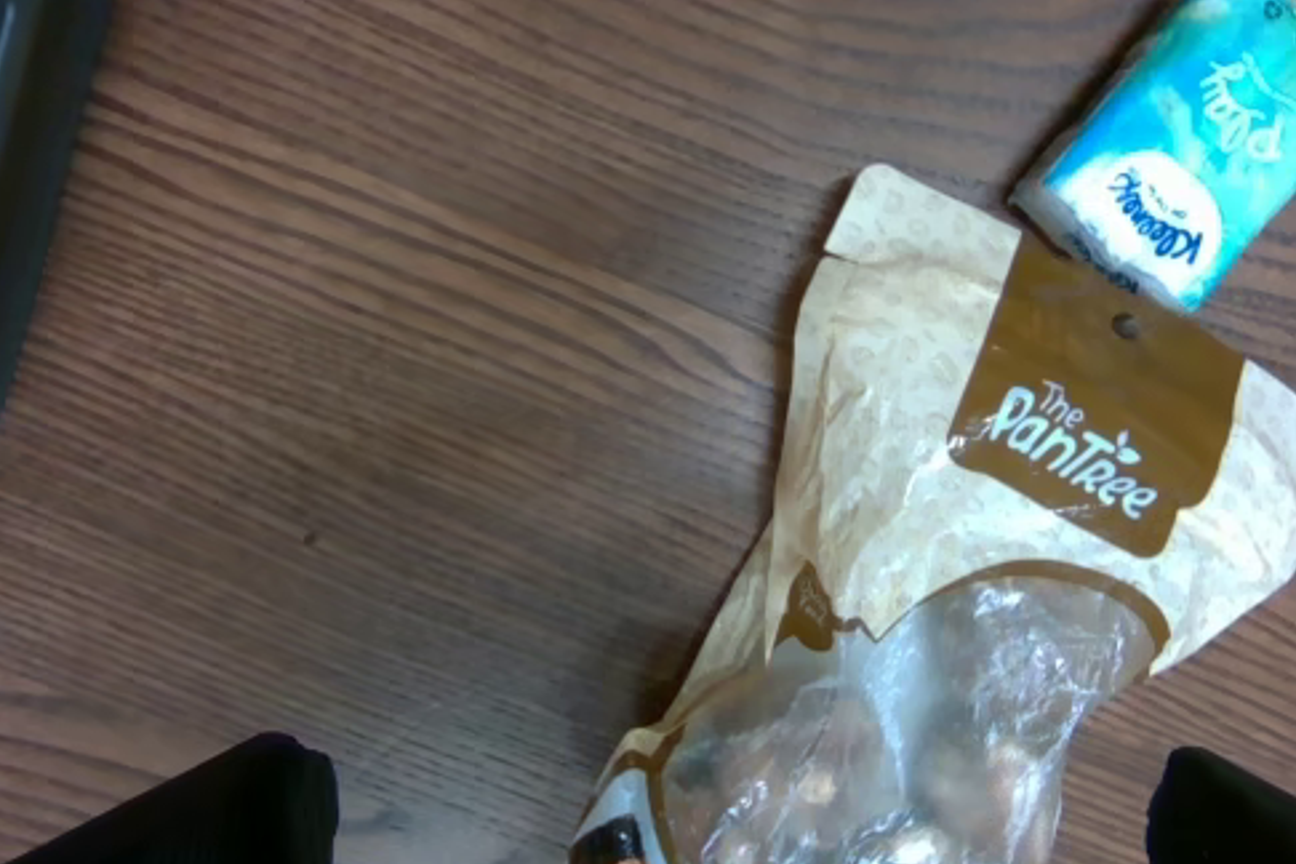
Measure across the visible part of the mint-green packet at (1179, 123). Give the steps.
Real span ≈ 5.2 cm
Edges: (1120, 72), (1279, 210)
Span in the image = √((1279 - 1120)² + (210 - 72)²) = 211 px
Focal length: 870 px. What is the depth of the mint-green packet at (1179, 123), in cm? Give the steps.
Distance from the camera = focal length · real span / span in the image = 870 · 5.2 / 211 = 21.4 cm
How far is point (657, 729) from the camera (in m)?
0.22
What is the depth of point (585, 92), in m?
0.23
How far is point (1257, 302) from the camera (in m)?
0.24
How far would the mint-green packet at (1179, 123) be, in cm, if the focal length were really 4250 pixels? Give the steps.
Distance from the camera = focal length · real span / span in the image = 4250 · 5.2 / 211 = 104.7 cm
